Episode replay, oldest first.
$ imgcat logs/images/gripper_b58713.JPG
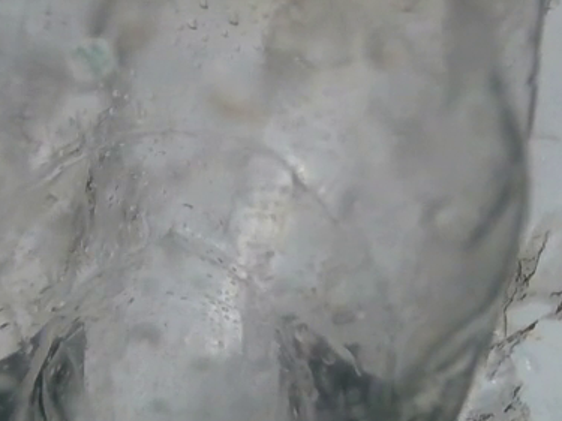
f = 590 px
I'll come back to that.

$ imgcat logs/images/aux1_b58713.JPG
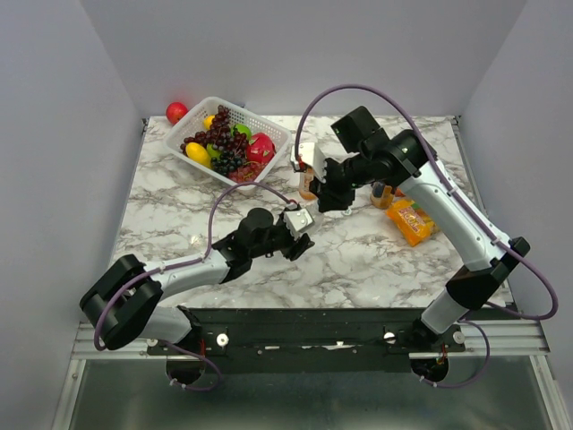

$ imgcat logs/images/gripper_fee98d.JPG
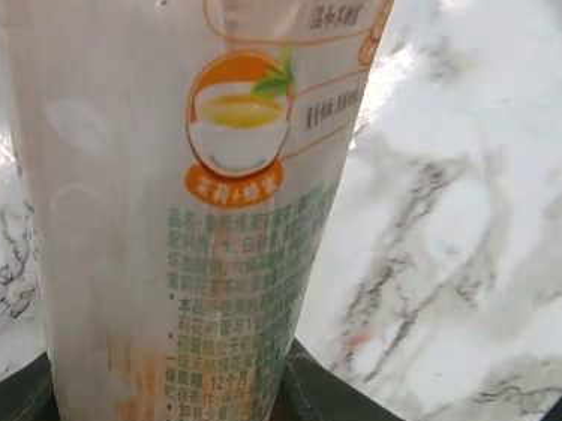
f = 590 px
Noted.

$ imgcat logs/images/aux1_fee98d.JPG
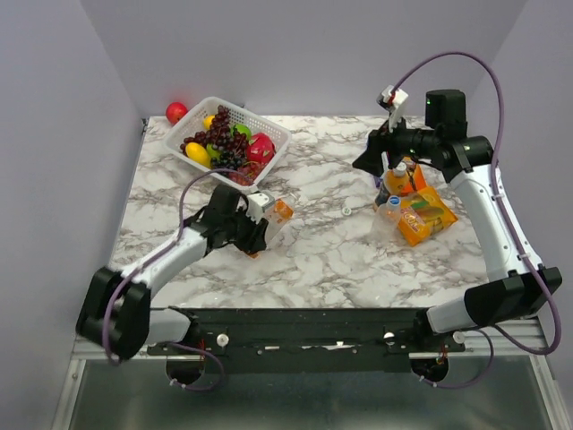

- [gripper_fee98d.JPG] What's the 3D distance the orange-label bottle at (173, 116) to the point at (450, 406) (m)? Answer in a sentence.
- It's about 0.213 m.
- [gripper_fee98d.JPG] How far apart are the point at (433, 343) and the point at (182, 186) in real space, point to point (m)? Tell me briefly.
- approx 0.189 m
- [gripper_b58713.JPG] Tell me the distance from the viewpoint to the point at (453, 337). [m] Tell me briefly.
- 0.258 m or so.
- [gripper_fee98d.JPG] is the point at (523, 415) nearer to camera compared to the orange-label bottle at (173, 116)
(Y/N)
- N.
